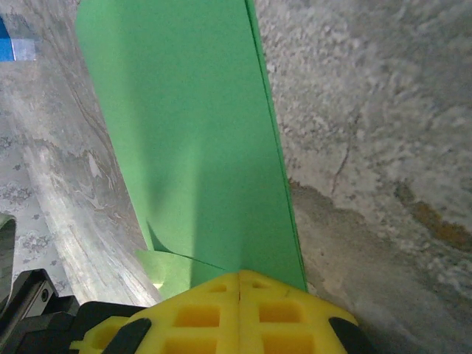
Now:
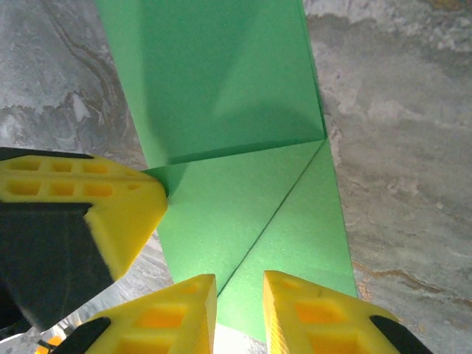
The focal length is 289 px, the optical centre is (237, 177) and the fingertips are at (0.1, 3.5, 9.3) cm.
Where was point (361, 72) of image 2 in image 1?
[347, 262]
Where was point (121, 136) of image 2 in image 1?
[126, 206]
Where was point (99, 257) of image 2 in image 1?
out of view
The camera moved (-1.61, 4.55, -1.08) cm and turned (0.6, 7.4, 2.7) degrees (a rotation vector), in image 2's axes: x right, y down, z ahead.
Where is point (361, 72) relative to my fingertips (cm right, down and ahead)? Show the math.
In image 1: (347, 262)
Lens distortion: small
Corrected for the turn = (347, 262) rotated by (-0.6, -7.4, -2.7) degrees = (310, 258)
Disparity in y = 258 − 72 = 186 px
Pixels from centre = 258 − 177 = 81 px
Depth = (focal length × move down − pixels from centre × move ahead) ÷ disparity = (289 × 4.55 − 81 × (-1.08)) ÷ 186 = (1314.95 − (-87.48)) ÷ 186 = 1402.43 ÷ 186 = 7.5 cm
Right of the camera = (x − centre x) × depth ÷ focal length = (361 − 237) × 7.5 ÷ 289 = 3.2 cm
Down from the camera = (y − centre y) × depth ÷ focal length = (72 − 177) × 7.5 ÷ 289 = -2.7 cm
Offset = (right, down, depth) − fingertips = (3.2, -2.7, 7.5) − (0.1, 3.5, 9.3) = (3.1, -6.2, -1.8) cm
Between the fingers? no
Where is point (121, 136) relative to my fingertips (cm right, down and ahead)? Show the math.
In image 1: (126, 206)
Lens distortion: small
Corrected for the turn = (126, 206) rotated by (-0.6, -7.4, -2.7) degrees = (82, 217)
Disparity in y = 217 − 136 = 81 px
Pixels from centre = 217 − 177 = 40 px
Depth = (focal length × move down − pixels from centre × move ahead) ÷ disparity = (289 × 4.55 − 40 × (-1.08)) ÷ 81 = (1314.95 − (-43.2)) ÷ 81 = 1358.15 ÷ 81 = 16.8 cm
Right of the camera = (x − centre x) × depth ÷ focal length = (121 − 237) × 16.8 ÷ 289 = -6.7 cm
Down from the camera = (y − centre y) × depth ÷ focal length = (136 − 177) × 16.8 ÷ 289 = -2.4 cm
Offset = (right, down, depth) − fingertips = (-6.7, -2.4, 16.8) − (0.1, 3.5, 9.3) = (-6.8, -5.9, 7.5) cm
Between the fingers? no
